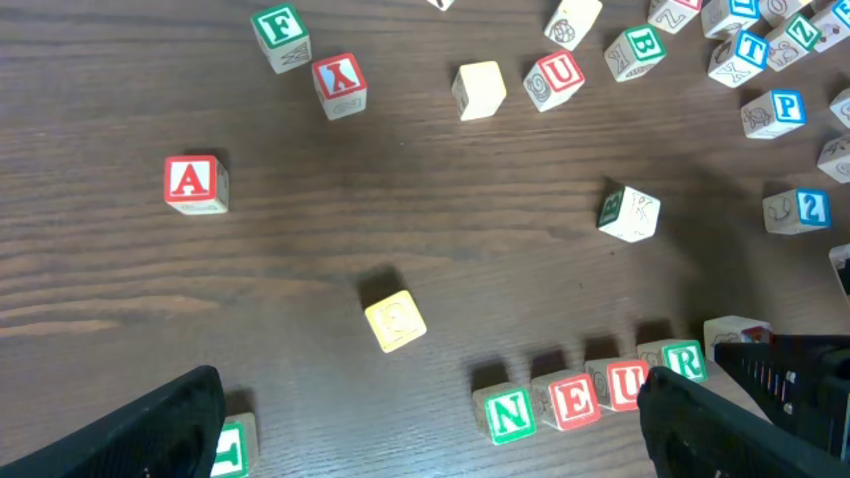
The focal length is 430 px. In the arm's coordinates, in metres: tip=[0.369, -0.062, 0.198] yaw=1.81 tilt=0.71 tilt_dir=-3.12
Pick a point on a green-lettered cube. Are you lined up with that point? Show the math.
Green-lettered cube: pixel (282, 32)
Going straight down, the gripper lands at: (371, 359)
Offset right in the image ≈ -0.072 m
Offset up in the image ≈ 0.218 m
Image right, in the arm's axes = (cos(yaw), sin(yaw)) = (cos(1.81), sin(1.81)) = (-0.237, 0.972)
Image up, in the arm's axes = (-sin(yaw), cos(yaw)) = (-0.972, -0.237)
Move = offset right × image right + offset up × image up = -0.072 × (-0.237, 0.972) + 0.218 × (-0.972, -0.237) = (-0.195, -0.122) m
Goal = tip + move = (0.369, -0.062) + (-0.195, -0.122) = (0.174, -0.184) m
Distance to move = √((-0.195)² + (-0.122)²) = 0.230 m
Lined up (within 0.02 m)? 0.230 ≥ 0.02, so no
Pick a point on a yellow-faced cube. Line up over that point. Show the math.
Yellow-faced cube: pixel (396, 323)
Going straight down, the gripper lands at: (371, 359)
Offset right in the image ≈ 0.013 m
Offset up in the image ≈ 0.023 m
Image right, in the arm's axes = (cos(yaw), sin(yaw)) = (cos(1.81), sin(1.81)) = (-0.237, 0.972)
Image up, in the arm's axes = (-sin(yaw), cos(yaw)) = (-0.972, -0.237)
Move = offset right × image right + offset up × image up = 0.013 × (-0.237, 0.972) + 0.023 × (-0.972, -0.237) = (-0.025, 0.007) m
Goal = tip + move = (0.369, -0.062) + (-0.025, 0.007) = (0.344, -0.055) m
Distance to move = √((-0.025)² + 0.007²) = 0.026 m
Lined up before moving (within 0.02 m)? 0.026 ≥ 0.02, so no
